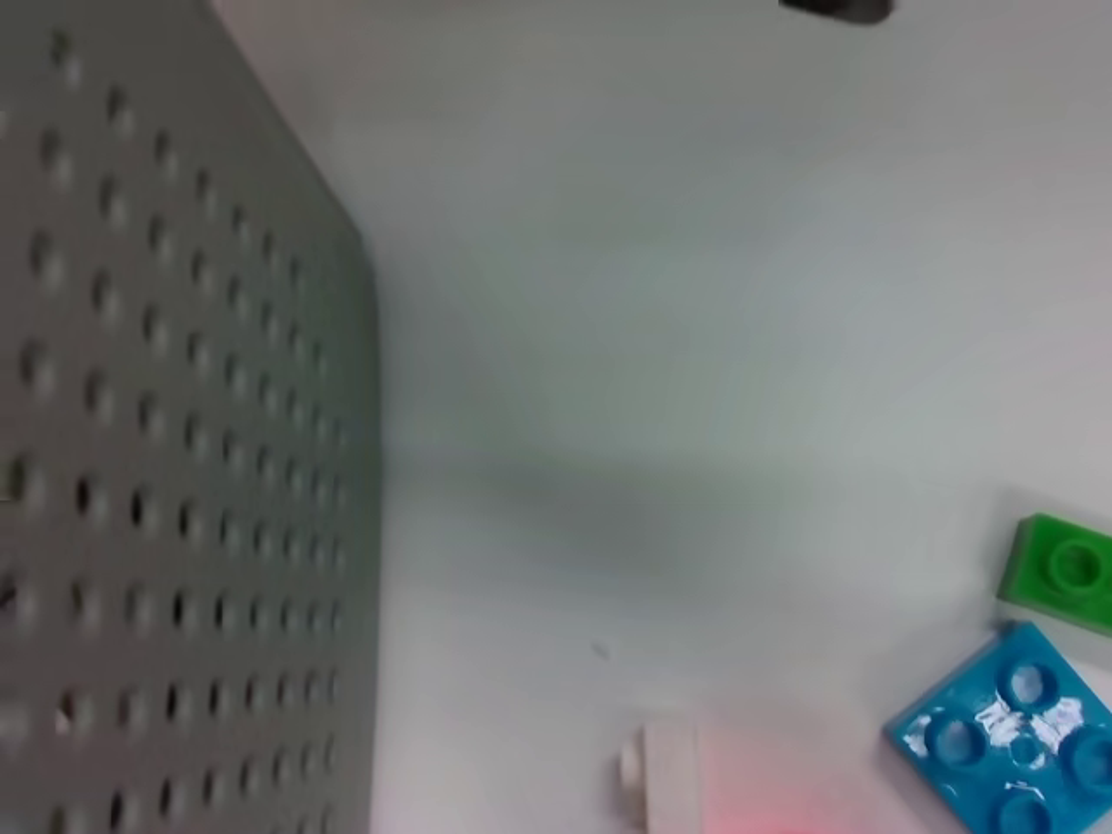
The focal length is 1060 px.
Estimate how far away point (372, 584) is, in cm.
19.7
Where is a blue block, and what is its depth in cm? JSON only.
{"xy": [1010, 739], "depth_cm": 17.9}
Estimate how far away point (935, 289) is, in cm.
20.4
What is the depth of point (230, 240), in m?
0.14
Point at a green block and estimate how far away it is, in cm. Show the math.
Pixel: (1060, 565)
Opposite edges: (1053, 614), (1082, 527)
Span in the image = sqrt((1082 - 1053)^2 + (614 - 527)^2) = 92 px
Real span ≈ 1.6 cm
Depth = focal length * real span / span in the image = 1060 * 1.6 / 92 = 18.4 cm
